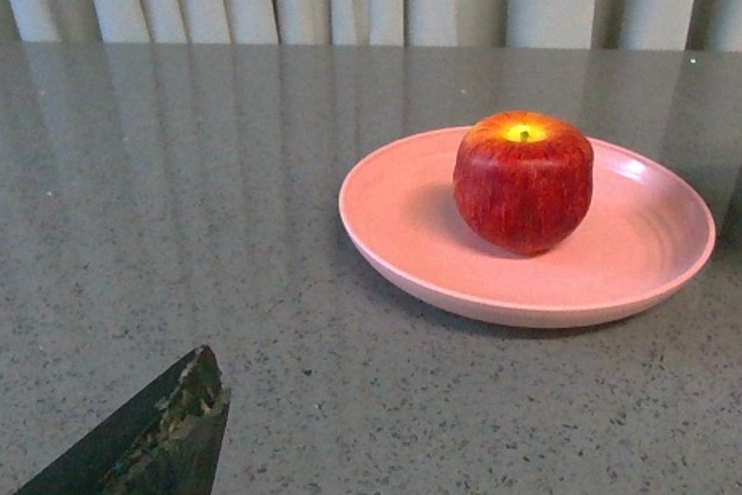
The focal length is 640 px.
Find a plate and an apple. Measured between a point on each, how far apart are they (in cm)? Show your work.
Plate: pixel (638, 249), depth ≈ 34.0 cm
Apple: pixel (521, 184), depth ≈ 30.3 cm
Gap in the image plane ≈ 7.6 cm
Depth gap = 34.0 − 30.3 = 3.7 cm
Total distance = √(gap in the image plane² + depth gap²) = √(7.6² + 3.7²) = 8.5 cm
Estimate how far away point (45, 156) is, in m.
0.446
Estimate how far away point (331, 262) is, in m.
0.331
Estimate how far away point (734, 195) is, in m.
0.413
